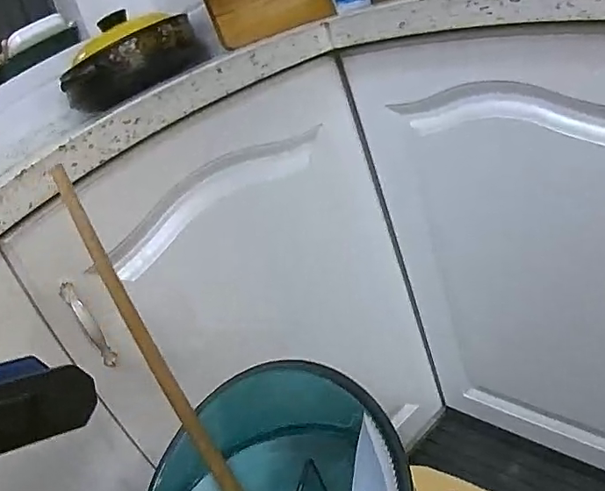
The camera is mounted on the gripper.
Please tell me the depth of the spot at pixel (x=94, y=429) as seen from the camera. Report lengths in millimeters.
~554 millimeters.
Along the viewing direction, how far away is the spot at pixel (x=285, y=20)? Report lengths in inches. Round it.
~37 inches.
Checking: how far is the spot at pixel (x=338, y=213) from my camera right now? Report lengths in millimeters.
~741 millimeters.
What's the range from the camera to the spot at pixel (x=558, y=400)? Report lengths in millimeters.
~713 millimeters.
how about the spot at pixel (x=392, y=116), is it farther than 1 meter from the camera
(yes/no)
No.
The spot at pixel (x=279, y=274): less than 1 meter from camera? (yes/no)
Yes.
